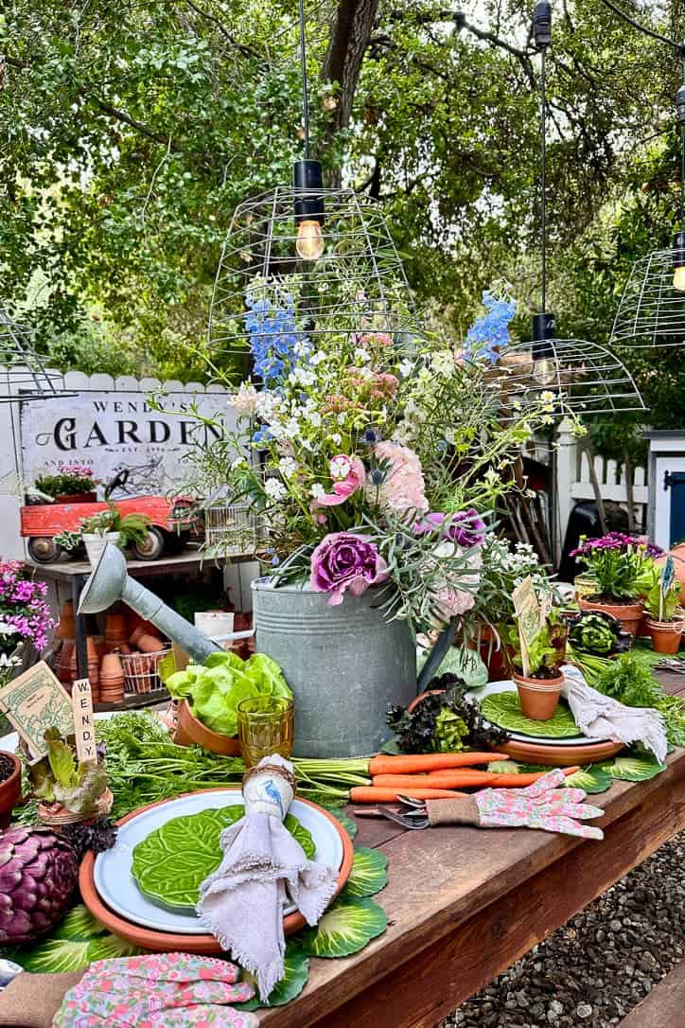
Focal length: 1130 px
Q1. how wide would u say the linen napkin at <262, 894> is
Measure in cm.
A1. About 14 cm.

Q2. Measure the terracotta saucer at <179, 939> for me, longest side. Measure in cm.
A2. About 27 cm.

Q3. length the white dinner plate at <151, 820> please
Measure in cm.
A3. About 28 cm.

